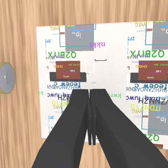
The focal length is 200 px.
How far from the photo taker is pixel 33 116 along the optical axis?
0.22 metres

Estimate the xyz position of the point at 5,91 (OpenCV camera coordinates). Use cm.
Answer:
(-7.9, 0.8, 19.5)

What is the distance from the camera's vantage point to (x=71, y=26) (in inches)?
4.99

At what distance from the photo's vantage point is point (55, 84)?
5.34 inches

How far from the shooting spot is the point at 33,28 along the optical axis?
0.20m

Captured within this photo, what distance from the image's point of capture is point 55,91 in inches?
5.37

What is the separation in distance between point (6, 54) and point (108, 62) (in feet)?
0.44

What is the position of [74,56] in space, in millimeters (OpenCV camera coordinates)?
(-6, -18, 130)

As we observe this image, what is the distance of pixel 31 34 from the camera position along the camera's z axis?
0.668 feet

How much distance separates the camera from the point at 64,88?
0.14 m

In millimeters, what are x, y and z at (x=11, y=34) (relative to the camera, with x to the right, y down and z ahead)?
(-78, -53, 208)

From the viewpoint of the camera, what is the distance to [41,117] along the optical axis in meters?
0.14

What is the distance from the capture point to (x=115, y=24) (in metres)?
0.12
